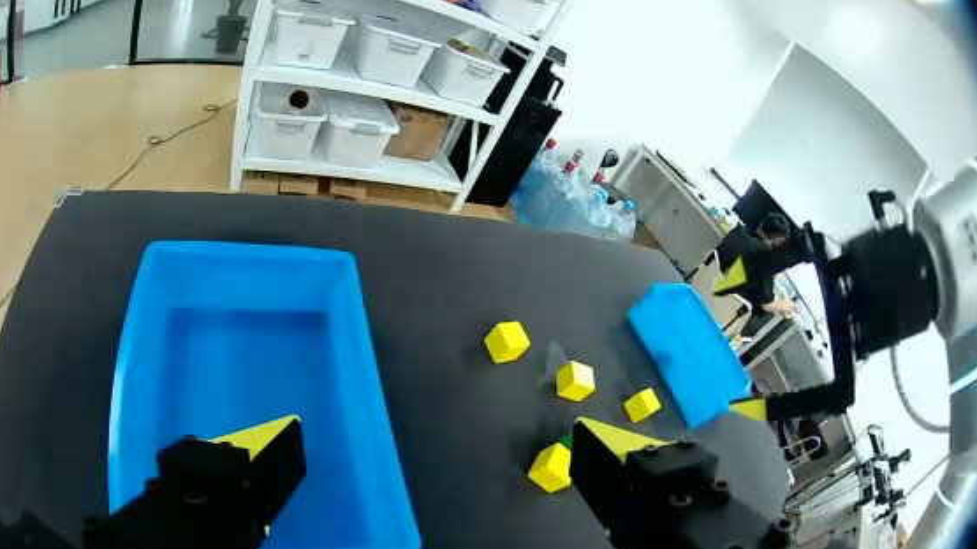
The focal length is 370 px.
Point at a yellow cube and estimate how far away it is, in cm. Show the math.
Position in the image: (507, 342)
Opposite edges: (488, 351), (526, 332)
Apparent size = sqrt((526 - 488)^2 + (351 - 332)^2) = 42 px
True size ≈ 4.4 cm
Depth = focal length * true size / apparent size = 370 * 4.4 / 42 = 38.8 cm
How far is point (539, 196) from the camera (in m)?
1.929
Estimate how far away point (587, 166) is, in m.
2.365
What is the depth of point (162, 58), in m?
1.828
